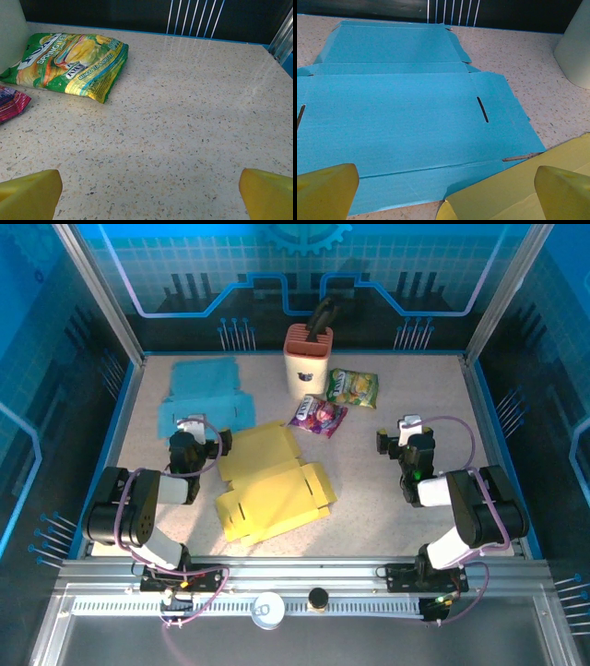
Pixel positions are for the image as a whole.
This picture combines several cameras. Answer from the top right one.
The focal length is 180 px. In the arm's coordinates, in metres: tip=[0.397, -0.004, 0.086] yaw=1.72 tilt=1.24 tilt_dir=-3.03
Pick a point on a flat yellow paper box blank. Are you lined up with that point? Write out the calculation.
Flat yellow paper box blank: pixel (503, 195)
Where the gripper would land, going straight down: (436, 212)
Offset right in the image ≈ 0.058 m
Offset up in the image ≈ 0.016 m
Image right, in the arm's axes = (cos(yaw), sin(yaw)) = (cos(1.72), sin(1.72)) = (-0.149, 0.989)
Image up, in the arm's axes = (-sin(yaw), cos(yaw)) = (-0.989, -0.149)
Move = offset right × image right + offset up × image up = 0.058 × (-0.149, 0.989) + 0.016 × (-0.989, -0.149) = (-0.024, 0.055) m
New position = tip + move = (0.397, -0.004) + (-0.024, 0.055) = (0.373, 0.051) m
Distance to move = √((-0.024)² + 0.055²) = 0.060 m
Lined up (within 0.02 m)? 0.060 ≥ 0.02, so no
